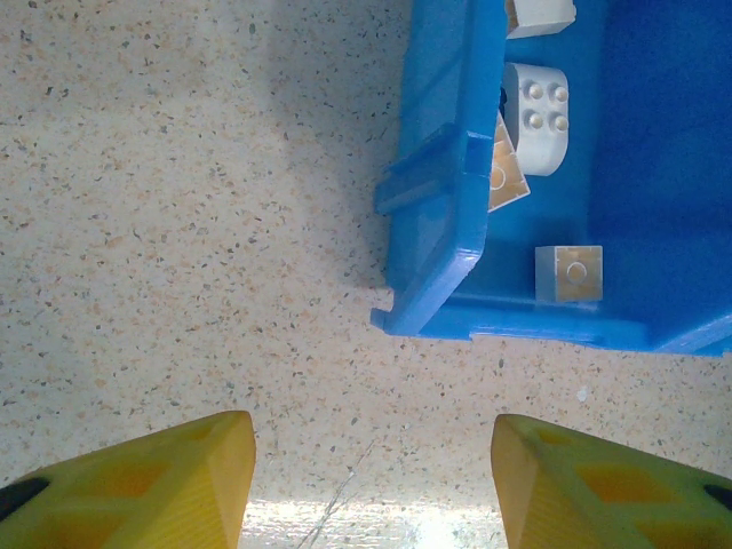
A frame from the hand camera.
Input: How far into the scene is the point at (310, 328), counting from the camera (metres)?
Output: ~0.240 metres.
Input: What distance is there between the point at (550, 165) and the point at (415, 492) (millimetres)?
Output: ~205 millimetres.
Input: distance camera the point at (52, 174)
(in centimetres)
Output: ~20.8 centimetres.
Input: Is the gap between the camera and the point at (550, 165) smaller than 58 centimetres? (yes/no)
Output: Yes.
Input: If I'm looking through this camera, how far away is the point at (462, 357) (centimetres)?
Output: ~26.3 centimetres.
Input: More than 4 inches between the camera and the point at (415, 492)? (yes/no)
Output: Yes.
